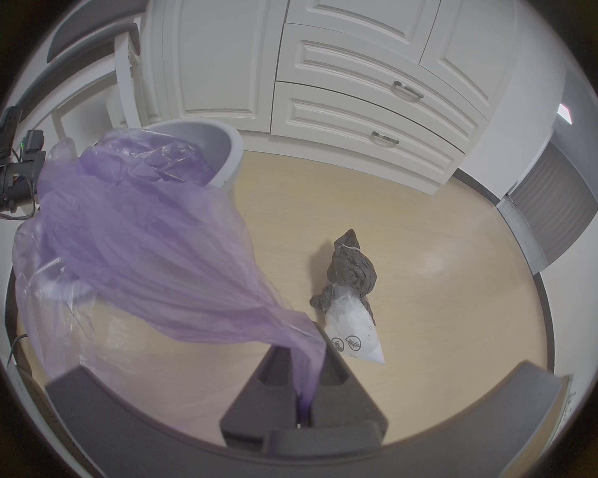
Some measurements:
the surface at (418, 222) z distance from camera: 19.6 in
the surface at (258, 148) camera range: 22.0 in
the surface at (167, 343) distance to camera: 7.7 in
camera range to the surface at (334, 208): 17.7 in
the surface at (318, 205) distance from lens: 17.5 in
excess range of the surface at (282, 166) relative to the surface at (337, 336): 12.7 in
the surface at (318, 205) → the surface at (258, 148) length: 13.8 in
